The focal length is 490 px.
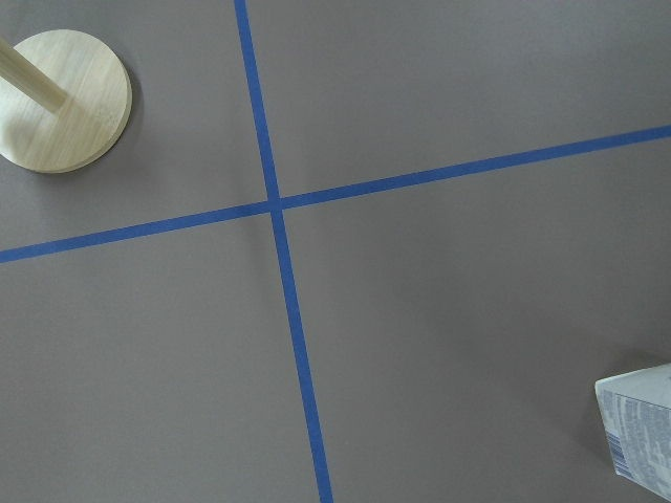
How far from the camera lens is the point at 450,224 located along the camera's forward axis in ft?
1.304

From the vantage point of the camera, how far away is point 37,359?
0.389 m

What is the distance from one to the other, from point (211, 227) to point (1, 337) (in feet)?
0.624

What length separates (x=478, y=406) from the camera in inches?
14.90

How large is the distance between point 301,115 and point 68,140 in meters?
0.192

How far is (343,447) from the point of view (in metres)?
0.376

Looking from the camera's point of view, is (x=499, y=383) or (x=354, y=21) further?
(x=354, y=21)

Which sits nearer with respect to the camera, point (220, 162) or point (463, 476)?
point (463, 476)

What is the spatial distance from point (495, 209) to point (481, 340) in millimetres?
107

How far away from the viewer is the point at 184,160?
1.341 feet

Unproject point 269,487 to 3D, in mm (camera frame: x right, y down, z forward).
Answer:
(-51, 179, 373)

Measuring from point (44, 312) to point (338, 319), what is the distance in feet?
0.780

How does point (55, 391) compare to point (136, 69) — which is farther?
point (136, 69)

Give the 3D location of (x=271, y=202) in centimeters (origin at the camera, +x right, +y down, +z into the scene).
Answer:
(-5.4, -4.3, 40.3)

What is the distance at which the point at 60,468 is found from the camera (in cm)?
37.8

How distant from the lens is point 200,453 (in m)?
0.378

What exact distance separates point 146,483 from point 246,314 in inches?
5.89

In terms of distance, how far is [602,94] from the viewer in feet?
1.344

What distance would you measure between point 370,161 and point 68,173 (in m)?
0.254

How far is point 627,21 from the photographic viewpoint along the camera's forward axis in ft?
1.372

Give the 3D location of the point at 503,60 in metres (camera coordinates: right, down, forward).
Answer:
(0.143, -0.166, 0.415)
